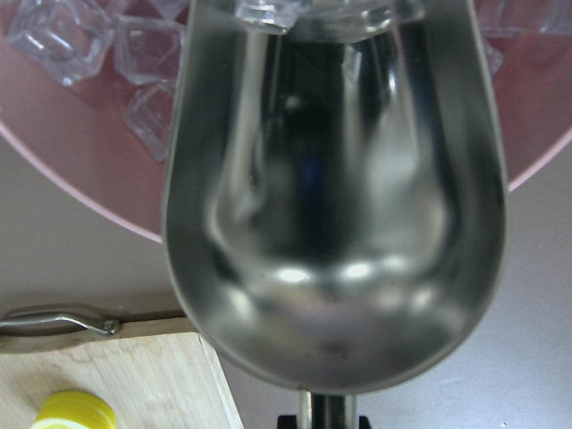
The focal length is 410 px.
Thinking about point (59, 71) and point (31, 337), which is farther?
point (31, 337)

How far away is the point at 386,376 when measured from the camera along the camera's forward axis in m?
0.124

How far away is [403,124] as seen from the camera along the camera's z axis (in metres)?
0.144

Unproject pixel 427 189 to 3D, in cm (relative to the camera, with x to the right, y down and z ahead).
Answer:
(4.7, -0.8, 14.0)

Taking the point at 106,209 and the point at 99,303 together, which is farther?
the point at 99,303

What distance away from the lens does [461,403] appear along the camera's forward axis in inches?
13.14

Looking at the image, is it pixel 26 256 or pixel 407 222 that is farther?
pixel 26 256

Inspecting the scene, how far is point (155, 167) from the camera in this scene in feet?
0.536

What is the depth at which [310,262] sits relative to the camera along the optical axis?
5.47 inches

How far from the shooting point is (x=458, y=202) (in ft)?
0.440

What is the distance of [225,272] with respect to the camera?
0.135 m

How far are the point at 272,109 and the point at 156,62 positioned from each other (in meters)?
0.047

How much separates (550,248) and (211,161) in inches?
9.04

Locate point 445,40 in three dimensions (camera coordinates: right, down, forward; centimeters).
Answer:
(5.2, -5.7, 13.6)

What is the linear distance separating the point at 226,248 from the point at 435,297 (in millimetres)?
70

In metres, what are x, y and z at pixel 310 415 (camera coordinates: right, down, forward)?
(0.007, 0.058, 0.119)

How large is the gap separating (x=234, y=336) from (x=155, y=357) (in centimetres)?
19.5

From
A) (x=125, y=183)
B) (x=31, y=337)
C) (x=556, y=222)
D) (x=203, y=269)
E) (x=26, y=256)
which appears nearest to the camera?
(x=203, y=269)

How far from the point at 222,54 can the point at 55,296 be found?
0.238 metres

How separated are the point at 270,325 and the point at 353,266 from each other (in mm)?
33

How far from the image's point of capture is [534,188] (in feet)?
0.787

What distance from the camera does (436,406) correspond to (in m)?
0.337

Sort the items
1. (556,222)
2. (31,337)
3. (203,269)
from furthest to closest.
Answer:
(31,337), (556,222), (203,269)
